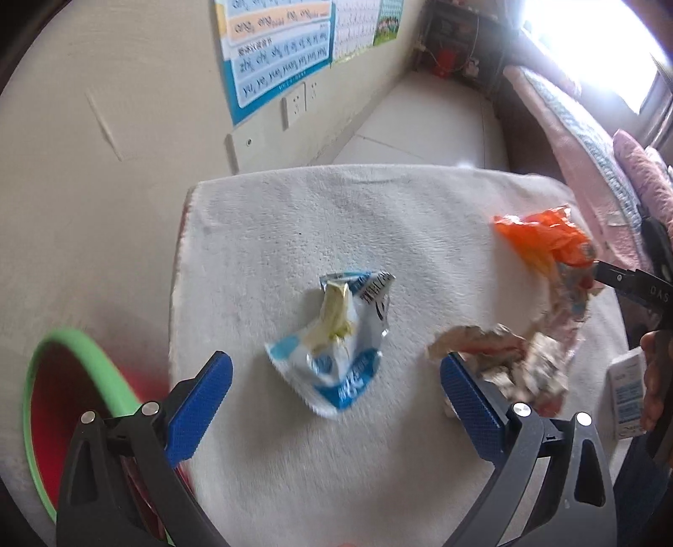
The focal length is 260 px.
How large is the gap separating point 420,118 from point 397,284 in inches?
51.04

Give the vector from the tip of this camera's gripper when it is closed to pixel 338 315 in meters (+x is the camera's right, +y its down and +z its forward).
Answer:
(0.001, -0.017, 0.014)

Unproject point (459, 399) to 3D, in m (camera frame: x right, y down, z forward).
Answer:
(0.049, 0.046, 0.086)

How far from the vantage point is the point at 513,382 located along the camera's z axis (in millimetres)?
114

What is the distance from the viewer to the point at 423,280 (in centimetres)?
19.4

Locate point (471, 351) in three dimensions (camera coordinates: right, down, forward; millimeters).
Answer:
(90, 46, 151)

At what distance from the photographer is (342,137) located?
2.836 feet

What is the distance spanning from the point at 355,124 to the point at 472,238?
3.088 ft

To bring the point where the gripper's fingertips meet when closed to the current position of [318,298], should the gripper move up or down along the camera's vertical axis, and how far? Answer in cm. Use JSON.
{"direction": "up", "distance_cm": 2.4}

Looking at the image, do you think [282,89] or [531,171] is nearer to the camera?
[282,89]

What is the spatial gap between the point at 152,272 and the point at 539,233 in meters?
0.49

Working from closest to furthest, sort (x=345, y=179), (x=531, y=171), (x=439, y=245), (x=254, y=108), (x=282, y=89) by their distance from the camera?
(x=439, y=245) < (x=345, y=179) < (x=254, y=108) < (x=282, y=89) < (x=531, y=171)

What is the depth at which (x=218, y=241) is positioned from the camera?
0.636ft

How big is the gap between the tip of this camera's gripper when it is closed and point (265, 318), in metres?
0.07

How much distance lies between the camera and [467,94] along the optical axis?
1.36 meters

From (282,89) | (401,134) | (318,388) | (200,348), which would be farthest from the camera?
(401,134)

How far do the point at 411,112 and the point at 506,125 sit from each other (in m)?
0.60

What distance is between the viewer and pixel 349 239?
20.4 cm

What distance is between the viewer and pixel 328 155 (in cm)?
81.5

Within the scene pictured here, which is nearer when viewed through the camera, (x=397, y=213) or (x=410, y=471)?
(x=410, y=471)

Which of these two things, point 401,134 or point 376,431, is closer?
point 376,431

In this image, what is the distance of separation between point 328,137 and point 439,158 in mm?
517

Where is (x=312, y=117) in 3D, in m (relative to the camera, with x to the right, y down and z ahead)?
(-0.064, -0.446, 0.588)

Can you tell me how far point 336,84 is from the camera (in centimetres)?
60.0

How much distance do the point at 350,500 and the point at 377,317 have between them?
4.95 inches

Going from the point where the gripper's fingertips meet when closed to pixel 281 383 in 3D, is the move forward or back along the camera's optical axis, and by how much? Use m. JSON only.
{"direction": "forward", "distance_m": 0.025}

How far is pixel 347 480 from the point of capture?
0.13m
